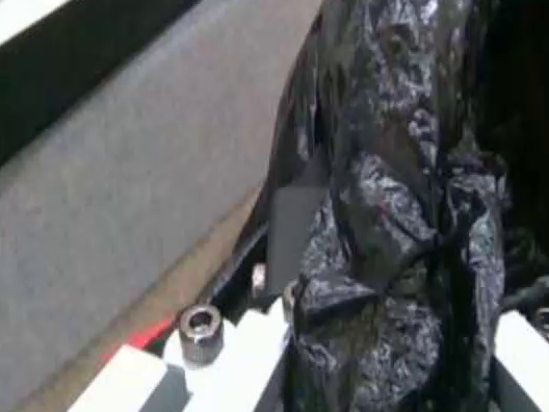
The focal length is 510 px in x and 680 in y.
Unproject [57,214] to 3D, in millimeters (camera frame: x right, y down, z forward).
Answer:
(-154, 4, 368)

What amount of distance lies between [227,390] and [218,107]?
370 mm

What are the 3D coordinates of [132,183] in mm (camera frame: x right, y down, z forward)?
(-112, -14, 406)

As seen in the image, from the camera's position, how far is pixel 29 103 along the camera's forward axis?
1.008ft

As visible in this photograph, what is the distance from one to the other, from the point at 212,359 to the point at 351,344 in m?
0.025

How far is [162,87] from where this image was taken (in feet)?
1.272

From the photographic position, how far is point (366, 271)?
9.6 centimetres

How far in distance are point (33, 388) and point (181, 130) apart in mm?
199

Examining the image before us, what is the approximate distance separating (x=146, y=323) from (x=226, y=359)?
395mm

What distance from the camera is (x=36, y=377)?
42.7cm

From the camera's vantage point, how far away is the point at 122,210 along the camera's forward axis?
0.410 metres

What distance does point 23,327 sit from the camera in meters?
0.393

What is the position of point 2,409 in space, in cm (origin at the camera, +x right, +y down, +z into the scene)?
(-21.5, 12.0, 41.7)

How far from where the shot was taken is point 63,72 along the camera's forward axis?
0.316m

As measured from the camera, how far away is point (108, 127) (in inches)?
14.44

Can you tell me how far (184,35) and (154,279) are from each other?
0.588 feet

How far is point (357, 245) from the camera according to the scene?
0.320 feet
